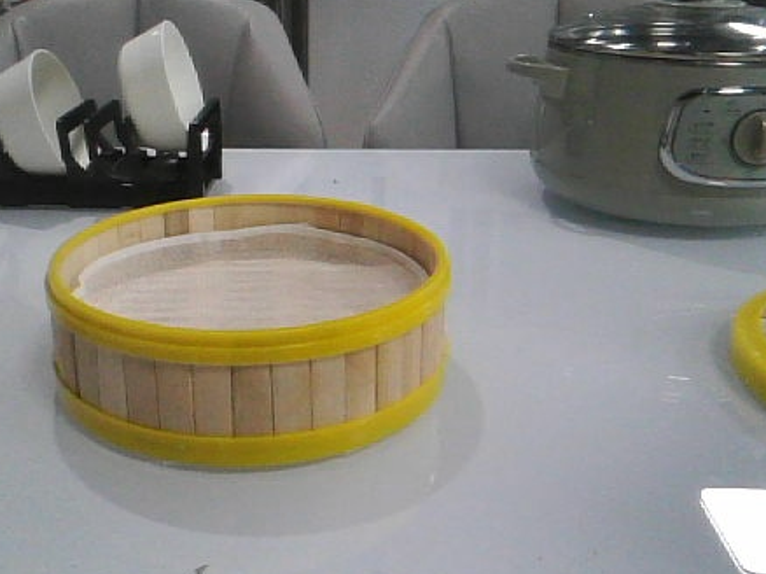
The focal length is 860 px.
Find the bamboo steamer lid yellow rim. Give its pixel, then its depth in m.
(759, 366), 0.455 m
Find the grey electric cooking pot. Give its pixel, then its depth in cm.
(700, 109), 63.1 cm
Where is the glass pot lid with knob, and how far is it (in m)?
(705, 18), 0.701 m
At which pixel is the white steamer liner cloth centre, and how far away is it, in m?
(219, 279), 0.543 m
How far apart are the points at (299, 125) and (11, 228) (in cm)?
38.4
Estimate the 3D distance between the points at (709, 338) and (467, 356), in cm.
15.4
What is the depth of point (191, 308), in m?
0.50
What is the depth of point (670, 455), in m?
0.42
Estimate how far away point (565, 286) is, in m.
0.61
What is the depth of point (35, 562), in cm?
35.1
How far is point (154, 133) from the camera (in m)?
0.74
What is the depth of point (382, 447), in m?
0.42
